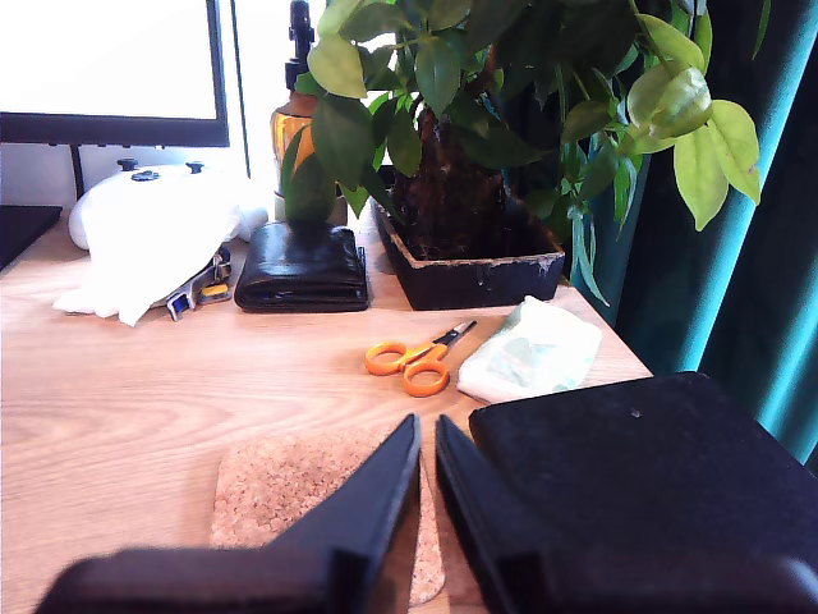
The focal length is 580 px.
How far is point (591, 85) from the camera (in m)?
0.373
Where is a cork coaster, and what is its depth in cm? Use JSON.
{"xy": [293, 493], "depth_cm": 26.8}
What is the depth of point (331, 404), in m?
0.330
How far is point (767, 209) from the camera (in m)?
0.596
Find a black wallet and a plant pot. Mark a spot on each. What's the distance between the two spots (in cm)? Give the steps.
Black wallet: pixel (303, 265), depth ≈ 42.4 cm
Plant pot: pixel (467, 262), depth ≈ 40.8 cm
Offset in the image plane ≈ 11.8 cm
Depth offset = 42.4 - 40.8 = 1.6 cm
Distance = √(offset in the image plane² + depth offset²) = √(11.8² + 1.6²) = 11.9 cm
